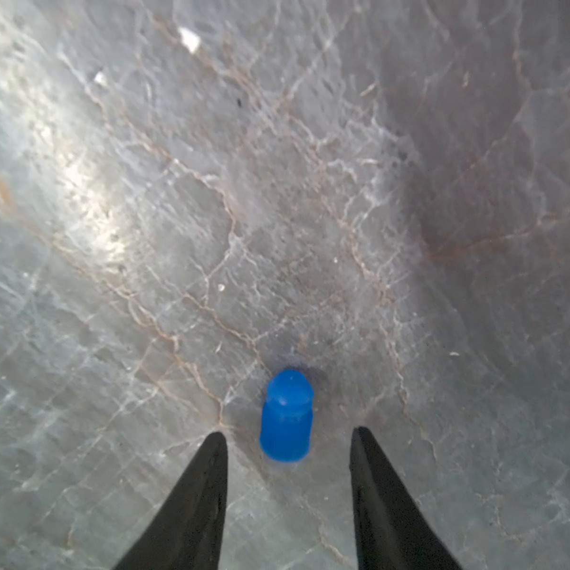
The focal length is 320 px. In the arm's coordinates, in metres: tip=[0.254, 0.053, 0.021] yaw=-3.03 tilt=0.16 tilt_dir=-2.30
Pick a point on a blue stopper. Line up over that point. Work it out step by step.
Blue stopper: at (283, 432)
Where the gripper would land: (286, 458)
Offset right in the image: about -0.001 m
Offset up in the image: about 0.009 m
Image right, in the arm's axes = (cos(yaw), sin(yaw)) = (cos(-3.03), sin(-3.03)) = (-0.994, -0.111)
Image up, in the arm's axes = (-sin(yaw), cos(yaw)) = (0.111, -0.994)
Move = offset right * image right + offset up * image up = -0.001 * (-0.994, -0.111) + 0.009 * (0.111, -0.994) = (0.002, -0.009) m
New position = tip + move = (0.254, 0.053) + (0.002, -0.009) = (0.256, 0.044) m
Length of the move = sqrt(0.002^2 + (-0.009)^2) = 0.009 m
Lined up before the move (within 0.02 m)? 0.009 < 0.02, so yes
